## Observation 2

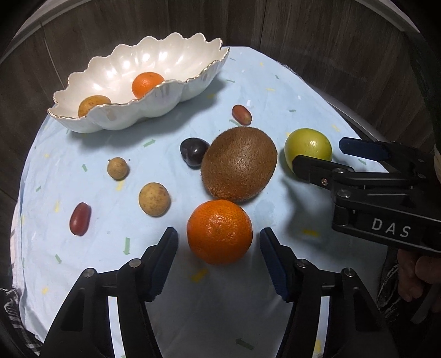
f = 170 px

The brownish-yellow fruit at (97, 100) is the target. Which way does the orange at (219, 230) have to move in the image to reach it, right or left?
left
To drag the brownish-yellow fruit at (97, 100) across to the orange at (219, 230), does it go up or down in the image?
down
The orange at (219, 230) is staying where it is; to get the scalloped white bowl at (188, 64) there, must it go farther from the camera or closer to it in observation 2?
closer
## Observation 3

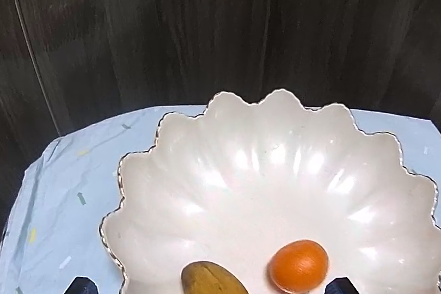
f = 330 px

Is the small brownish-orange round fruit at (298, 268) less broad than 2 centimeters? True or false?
False
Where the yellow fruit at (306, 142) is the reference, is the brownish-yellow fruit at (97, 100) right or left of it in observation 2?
left
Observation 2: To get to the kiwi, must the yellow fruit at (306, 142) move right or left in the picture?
left
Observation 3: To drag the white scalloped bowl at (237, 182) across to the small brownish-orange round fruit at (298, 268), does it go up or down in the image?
down
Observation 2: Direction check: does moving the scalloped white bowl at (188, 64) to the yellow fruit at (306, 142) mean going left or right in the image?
right
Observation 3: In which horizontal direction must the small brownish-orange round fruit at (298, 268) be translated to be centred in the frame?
left
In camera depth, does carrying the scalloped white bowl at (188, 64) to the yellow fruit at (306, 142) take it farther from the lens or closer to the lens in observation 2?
closer
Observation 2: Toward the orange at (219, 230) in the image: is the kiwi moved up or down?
down
